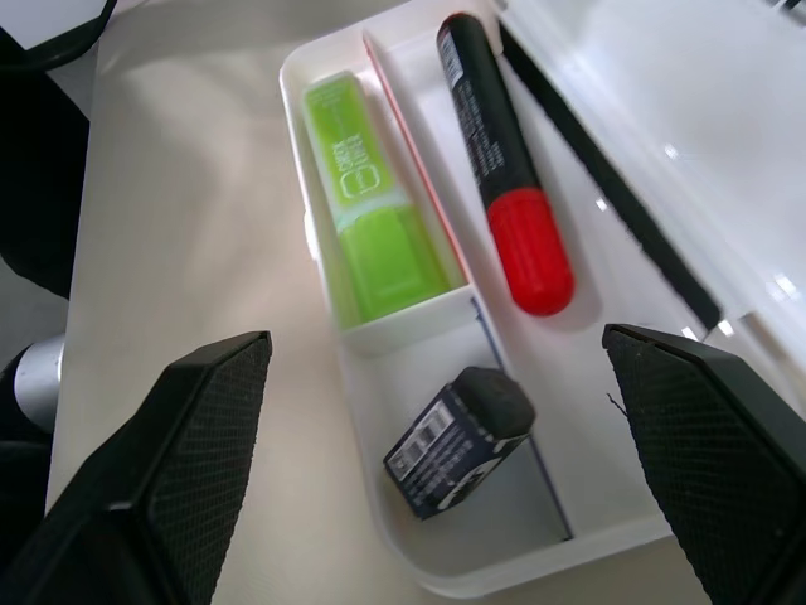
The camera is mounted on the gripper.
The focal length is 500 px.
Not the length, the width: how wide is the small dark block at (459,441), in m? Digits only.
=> 0.017
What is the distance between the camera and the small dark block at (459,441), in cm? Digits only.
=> 9.4
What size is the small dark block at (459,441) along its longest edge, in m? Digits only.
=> 0.033
